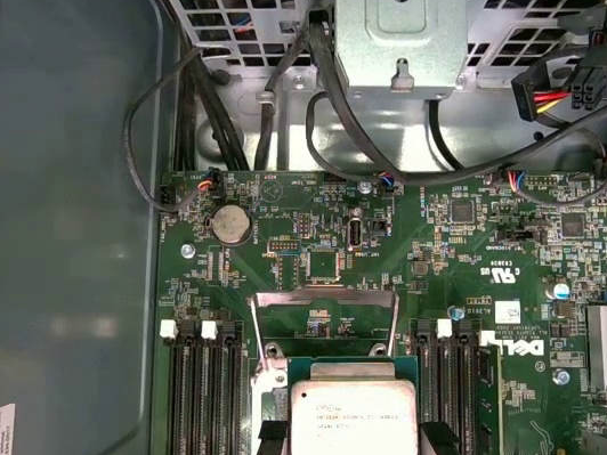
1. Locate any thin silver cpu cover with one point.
x=356, y=297
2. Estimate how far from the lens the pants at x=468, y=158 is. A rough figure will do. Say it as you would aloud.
not found
